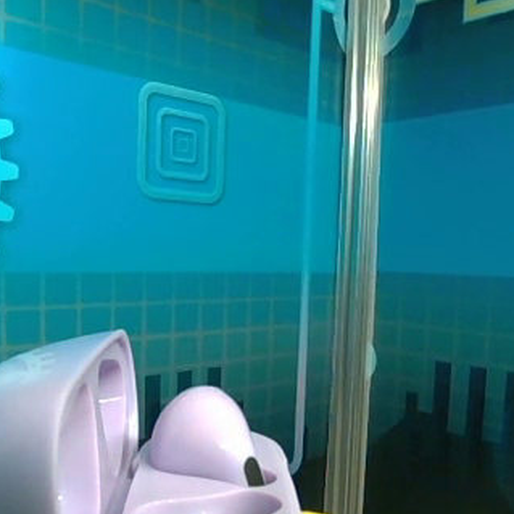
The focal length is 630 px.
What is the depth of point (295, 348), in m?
0.797
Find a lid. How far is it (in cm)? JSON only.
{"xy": [44, 431], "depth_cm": 5.9}
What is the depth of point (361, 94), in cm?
79.5
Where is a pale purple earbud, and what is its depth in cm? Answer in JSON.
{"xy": [202, 439], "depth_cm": 7.8}
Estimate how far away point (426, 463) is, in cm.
78.3
